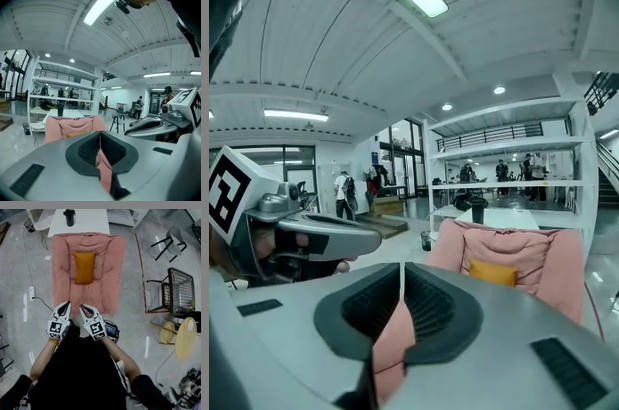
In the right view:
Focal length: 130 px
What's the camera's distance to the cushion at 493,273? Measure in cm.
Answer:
44.9 cm from the camera.
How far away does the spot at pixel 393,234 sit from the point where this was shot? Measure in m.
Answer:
I'd estimate 2.904 m.
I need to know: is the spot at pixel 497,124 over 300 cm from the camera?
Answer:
No.
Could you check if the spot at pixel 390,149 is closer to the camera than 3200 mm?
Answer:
No.
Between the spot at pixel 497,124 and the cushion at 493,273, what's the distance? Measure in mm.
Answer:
Roughly 2066 mm.
